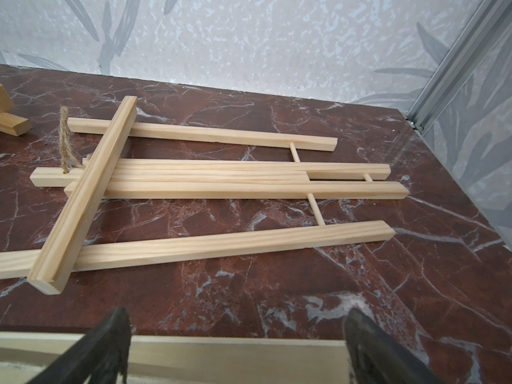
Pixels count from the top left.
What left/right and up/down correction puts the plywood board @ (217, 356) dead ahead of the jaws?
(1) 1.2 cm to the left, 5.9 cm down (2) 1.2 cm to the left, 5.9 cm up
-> (1) 1.2 cm to the left, 5.9 cm down
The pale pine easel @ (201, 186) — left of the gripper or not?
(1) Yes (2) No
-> (1) Yes
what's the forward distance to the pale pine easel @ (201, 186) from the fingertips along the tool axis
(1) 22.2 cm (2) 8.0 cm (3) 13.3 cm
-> (3) 13.3 cm
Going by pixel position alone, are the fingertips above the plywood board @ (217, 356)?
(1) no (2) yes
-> (2) yes
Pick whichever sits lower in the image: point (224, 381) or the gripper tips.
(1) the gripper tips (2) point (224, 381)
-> (2) point (224, 381)
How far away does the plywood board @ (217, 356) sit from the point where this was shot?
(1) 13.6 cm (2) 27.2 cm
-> (1) 13.6 cm
